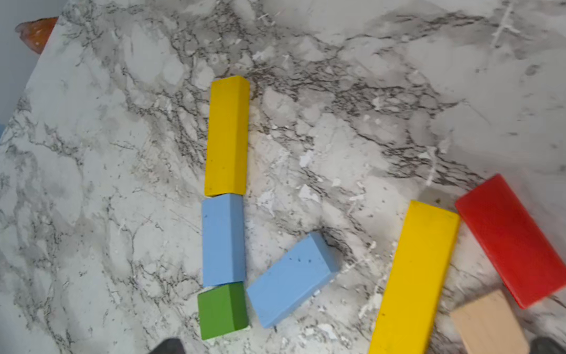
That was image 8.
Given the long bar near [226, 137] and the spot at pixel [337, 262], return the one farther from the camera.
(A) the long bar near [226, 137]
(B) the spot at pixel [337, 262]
(A)
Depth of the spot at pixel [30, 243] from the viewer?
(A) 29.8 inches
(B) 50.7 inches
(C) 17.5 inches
(C)
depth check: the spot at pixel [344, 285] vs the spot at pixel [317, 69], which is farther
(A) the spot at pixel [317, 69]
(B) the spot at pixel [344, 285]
(A)
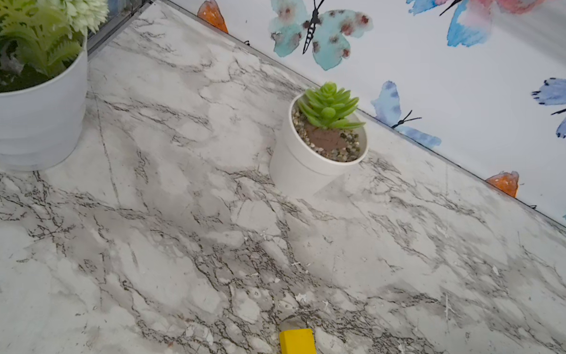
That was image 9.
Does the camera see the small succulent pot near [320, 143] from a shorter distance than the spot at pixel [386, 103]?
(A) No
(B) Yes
(B)
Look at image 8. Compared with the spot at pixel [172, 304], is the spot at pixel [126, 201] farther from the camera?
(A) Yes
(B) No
(A)
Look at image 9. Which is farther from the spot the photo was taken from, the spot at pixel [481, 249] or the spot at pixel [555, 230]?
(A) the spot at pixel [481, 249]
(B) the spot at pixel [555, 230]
(B)
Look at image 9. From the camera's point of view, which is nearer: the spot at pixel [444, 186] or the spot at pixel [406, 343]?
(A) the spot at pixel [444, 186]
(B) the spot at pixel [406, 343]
(B)
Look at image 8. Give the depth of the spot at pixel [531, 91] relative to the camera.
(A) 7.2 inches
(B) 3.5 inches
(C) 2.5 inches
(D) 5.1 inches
(A)
